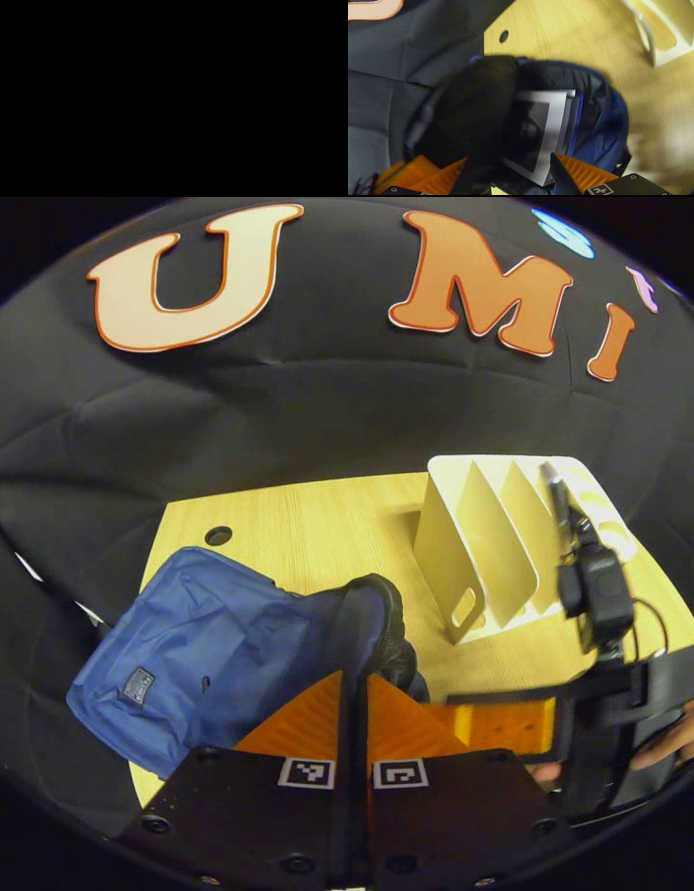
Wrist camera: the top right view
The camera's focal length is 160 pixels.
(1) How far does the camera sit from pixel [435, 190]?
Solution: about 7.4 centimetres
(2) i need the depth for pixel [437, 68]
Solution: about 56.3 centimetres
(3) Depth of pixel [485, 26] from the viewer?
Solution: about 56.6 centimetres
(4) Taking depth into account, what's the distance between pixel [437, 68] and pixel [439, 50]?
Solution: about 8.8 centimetres
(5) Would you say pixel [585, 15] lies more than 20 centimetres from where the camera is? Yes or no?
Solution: yes
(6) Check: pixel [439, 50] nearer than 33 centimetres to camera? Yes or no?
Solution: no
